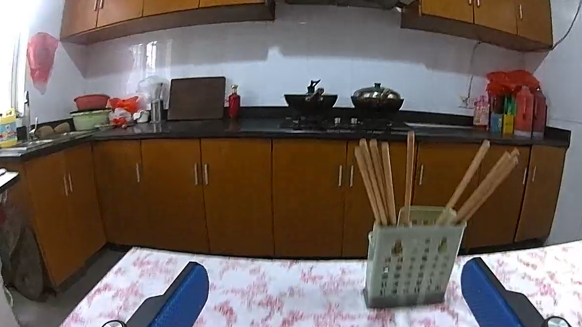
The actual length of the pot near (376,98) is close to 296 millimetres.
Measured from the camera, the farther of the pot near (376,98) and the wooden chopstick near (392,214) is the pot.
